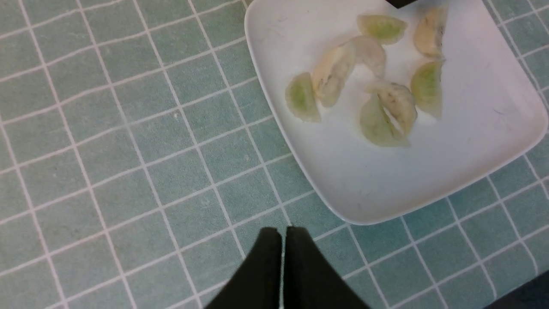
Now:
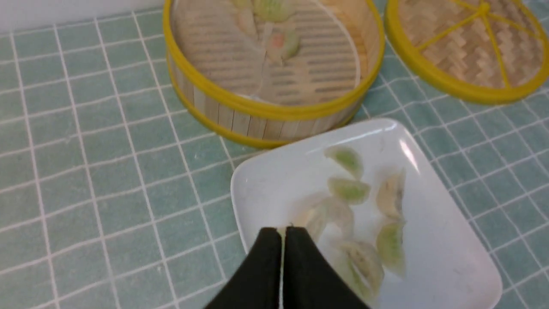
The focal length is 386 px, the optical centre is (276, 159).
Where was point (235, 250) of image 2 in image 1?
[254, 96]
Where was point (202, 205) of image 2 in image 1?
[214, 50]
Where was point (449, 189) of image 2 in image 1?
[498, 25]
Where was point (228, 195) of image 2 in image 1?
[243, 38]
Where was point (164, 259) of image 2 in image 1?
[180, 106]
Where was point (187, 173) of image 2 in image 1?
[194, 15]
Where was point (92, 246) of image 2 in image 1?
[101, 93]
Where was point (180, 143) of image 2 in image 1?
out of view
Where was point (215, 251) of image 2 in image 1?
[233, 98]
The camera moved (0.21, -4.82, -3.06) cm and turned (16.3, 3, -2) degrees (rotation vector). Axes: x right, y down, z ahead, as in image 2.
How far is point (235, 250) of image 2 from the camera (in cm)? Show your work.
Same point in image 1: (254, 96)
Lens distortion: small
With the camera's turn undone = (254, 96) rotated by (-16.3, -3, 2) degrees = (234, 205)
Shift in y = 205 − 250 = -45 px
Pixels from centre = 205 − 159 = 46 px
Depth = (focal length × move down − pixels from centre × move ahead) / shift = (386 × (-4.82) − 46 × (-3.06)) / (-45) = (-1860.52 − (-140.76)) / (-45) = -1719.76 / (-45) = 38.2 cm
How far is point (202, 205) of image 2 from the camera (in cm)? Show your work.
Same point in image 1: (214, 50)
Lens distortion: small
With the camera's turn undone = (214, 50) rotated by (-16.3, -3, 2) degrees = (198, 160)
Shift in y = 160 − 205 = -45 px
Pixels from centre = 160 − 159 = 1 px
Depth = (focal length × move down − pixels from centre × move ahead) / shift = (386 × (-4.82) − 1 × (-3.06)) / (-45) = (-1860.52 − (-3.06)) / (-45) = -1857.46 / (-45) = 41.3 cm
